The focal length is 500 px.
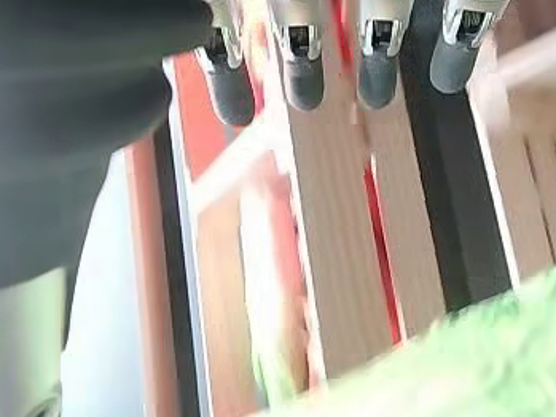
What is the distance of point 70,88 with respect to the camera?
53 millimetres

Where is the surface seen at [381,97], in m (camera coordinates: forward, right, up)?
(0.210, 0.043, 0.047)

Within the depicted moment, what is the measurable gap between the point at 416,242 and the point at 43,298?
430 mm

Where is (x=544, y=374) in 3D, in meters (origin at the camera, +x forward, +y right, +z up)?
(0.088, 0.049, -0.031)

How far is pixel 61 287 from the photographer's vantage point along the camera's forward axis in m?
0.068

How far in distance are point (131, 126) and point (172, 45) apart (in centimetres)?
1.1

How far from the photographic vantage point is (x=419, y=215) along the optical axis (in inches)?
18.63

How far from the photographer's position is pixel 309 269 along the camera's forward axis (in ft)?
1.372

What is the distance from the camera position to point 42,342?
0.229 feet

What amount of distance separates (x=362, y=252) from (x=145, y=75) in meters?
0.396

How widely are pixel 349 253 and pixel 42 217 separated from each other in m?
0.390

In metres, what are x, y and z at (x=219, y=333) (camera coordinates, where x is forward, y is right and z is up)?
(0.774, -0.088, -0.189)

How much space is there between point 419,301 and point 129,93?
431mm

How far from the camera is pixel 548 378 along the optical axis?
87 millimetres

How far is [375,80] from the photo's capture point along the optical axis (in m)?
0.199

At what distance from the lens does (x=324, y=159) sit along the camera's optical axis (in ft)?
1.465

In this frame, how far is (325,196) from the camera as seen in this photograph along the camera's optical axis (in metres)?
0.440
